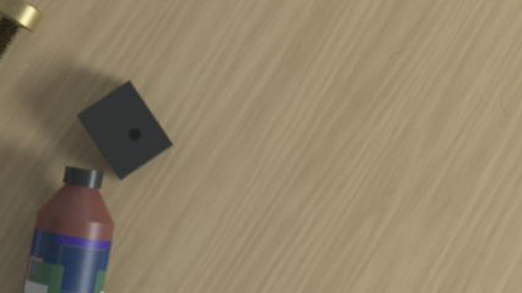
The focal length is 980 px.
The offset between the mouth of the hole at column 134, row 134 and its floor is 0.5 centimetres.
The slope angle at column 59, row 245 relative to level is 11 deg.
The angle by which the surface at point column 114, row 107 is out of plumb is 90 deg.
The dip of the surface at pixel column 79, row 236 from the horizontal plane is 13 deg.
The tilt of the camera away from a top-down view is 6 deg.
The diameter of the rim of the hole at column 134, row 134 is 1.0 centimetres.
